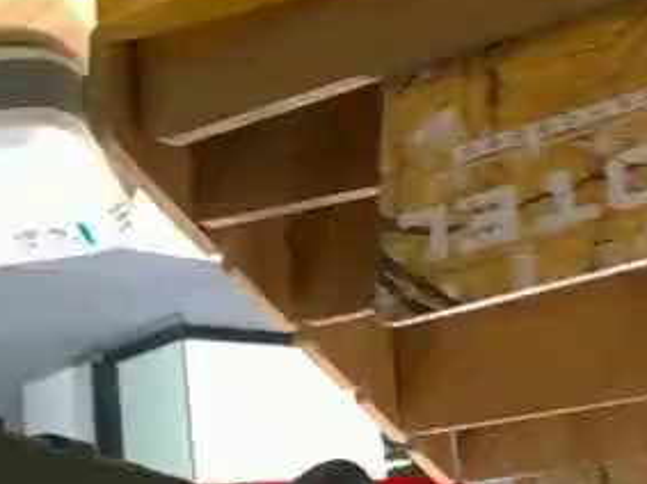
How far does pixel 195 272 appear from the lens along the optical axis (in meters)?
3.042

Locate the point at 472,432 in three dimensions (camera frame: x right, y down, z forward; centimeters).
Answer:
(4.0, 5.0, 25.7)

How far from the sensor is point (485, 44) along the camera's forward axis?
14.1 cm

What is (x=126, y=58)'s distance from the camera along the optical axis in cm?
17.3

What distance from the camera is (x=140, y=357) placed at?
3.718 metres

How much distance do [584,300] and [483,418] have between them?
0.120 feet

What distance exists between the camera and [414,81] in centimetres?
14.7

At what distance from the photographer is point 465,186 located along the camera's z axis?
0.433 ft

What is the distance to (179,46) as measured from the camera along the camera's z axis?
0.170 meters

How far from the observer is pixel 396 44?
0.148 metres

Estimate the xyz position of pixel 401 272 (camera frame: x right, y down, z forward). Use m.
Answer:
(0.011, 0.004, 0.131)

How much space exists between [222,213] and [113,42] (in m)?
0.033

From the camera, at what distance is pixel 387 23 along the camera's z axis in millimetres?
150

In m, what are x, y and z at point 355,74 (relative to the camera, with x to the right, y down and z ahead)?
(0.005, -0.025, 0.151)
